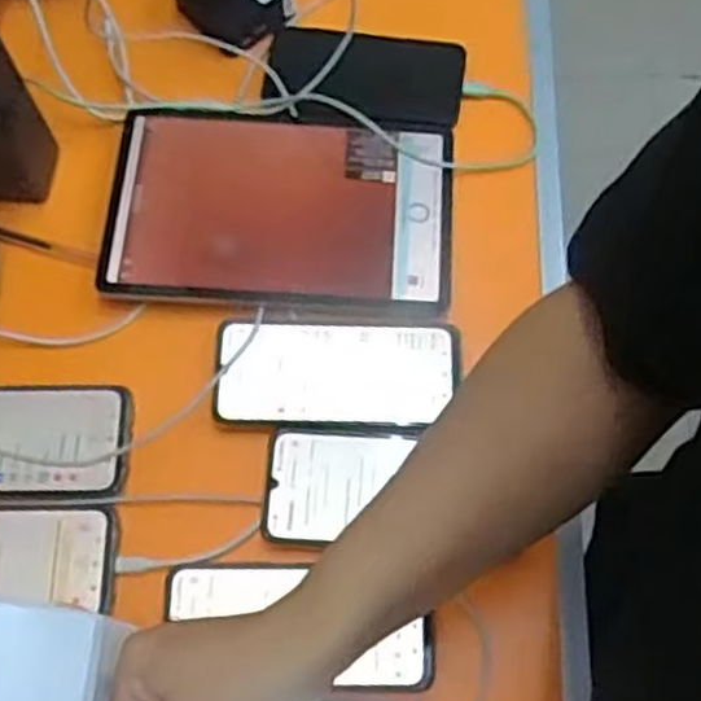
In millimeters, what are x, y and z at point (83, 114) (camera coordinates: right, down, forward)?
(-214, -187, 743)

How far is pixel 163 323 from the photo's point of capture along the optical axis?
65.0cm

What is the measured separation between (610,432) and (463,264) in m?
0.309

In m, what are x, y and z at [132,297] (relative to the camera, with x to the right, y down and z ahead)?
(-0.157, -0.037, 0.652)

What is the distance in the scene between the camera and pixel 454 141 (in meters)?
0.708

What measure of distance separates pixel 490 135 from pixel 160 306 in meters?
0.288

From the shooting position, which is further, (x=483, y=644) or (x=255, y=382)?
(x=255, y=382)

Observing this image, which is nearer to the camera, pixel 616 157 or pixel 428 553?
pixel 428 553

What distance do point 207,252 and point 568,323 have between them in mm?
306

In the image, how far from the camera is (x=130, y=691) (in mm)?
417

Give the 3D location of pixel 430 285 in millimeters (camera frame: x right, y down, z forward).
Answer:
(59, -46, 653)

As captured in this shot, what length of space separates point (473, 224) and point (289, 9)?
0.243 metres

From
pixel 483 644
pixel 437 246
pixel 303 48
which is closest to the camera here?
pixel 483 644

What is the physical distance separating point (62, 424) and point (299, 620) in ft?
0.901

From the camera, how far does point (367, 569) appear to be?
0.426m

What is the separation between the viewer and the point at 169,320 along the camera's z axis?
650 mm

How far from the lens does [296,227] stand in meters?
0.661

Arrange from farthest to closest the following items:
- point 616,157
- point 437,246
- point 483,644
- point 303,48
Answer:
point 616,157 > point 303,48 > point 437,246 > point 483,644

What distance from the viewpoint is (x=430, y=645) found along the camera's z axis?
544 mm

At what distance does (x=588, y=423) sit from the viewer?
0.427m

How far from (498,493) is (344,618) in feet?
0.317

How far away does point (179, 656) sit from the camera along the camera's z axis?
414mm

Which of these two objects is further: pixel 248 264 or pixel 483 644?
pixel 248 264
